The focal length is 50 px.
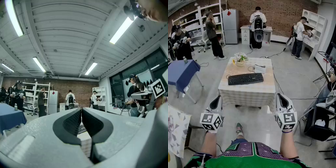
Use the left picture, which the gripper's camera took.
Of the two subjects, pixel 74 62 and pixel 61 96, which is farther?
pixel 61 96

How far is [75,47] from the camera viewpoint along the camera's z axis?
1556 mm

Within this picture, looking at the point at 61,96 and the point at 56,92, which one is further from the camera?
the point at 61,96

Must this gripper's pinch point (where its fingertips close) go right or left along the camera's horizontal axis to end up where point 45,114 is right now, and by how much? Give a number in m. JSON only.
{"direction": "left", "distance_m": 1.556}

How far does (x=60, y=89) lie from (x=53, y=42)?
2981 mm

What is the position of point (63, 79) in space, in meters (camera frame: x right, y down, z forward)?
(-1.539, -0.356, 3.522)

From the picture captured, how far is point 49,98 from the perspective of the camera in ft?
8.363

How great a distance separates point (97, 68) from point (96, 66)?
0.221m

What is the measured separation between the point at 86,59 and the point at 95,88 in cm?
236.2

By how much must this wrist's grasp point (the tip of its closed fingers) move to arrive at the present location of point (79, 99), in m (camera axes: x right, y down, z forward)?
(-0.316, 1.157, 3.599)

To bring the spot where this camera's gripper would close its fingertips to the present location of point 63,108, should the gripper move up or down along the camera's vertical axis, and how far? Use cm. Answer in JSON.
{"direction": "down", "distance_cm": 144.7}

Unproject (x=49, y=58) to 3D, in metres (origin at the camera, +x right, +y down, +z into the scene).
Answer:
(-1.629, -1.212, 1.925)

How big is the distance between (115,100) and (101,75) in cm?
216.0

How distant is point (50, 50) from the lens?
1.497 metres

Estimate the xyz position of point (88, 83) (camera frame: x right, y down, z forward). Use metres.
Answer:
(0.412, -0.071, 4.261)

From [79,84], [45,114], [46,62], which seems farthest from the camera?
[79,84]

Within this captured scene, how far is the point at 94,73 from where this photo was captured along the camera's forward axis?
3642mm

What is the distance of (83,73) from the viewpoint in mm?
3663

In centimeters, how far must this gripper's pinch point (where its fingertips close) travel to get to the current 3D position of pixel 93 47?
183.7

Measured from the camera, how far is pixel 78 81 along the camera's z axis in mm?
4037

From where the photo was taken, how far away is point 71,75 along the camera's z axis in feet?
13.179

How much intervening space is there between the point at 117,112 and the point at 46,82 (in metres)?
5.286

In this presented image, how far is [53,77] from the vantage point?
10.576 feet

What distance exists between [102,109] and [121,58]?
3632mm

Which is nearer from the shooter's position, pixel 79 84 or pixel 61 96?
pixel 61 96

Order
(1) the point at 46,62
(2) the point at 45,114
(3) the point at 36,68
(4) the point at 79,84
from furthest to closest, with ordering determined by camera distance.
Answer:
(4) the point at 79,84
(3) the point at 36,68
(1) the point at 46,62
(2) the point at 45,114

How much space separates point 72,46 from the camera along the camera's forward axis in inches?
59.15
